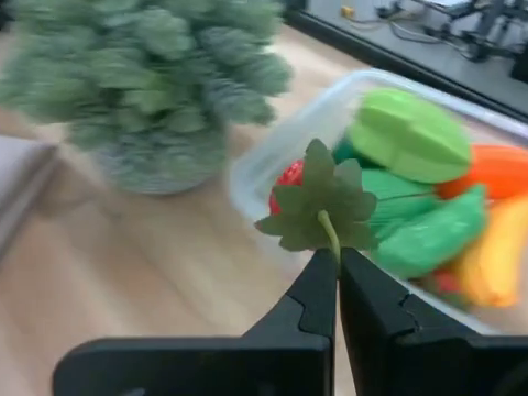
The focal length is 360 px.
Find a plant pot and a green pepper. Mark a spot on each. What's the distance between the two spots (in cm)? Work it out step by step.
Plant pot: pixel (160, 164), depth ≈ 18.6 cm
Green pepper: pixel (424, 241), depth ≈ 18.2 cm
Offset across the image ≈ 14.2 cm
Depth offset = 18.6 - 18.2 = 0.4 cm
Distance = sqrt(offset across the image^2 + depth offset^2) = sqrt(14.2^2 + 0.4^2) = 14.2 cm
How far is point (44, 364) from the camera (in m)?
0.171
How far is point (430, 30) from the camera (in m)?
2.893
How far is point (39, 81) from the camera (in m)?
0.164
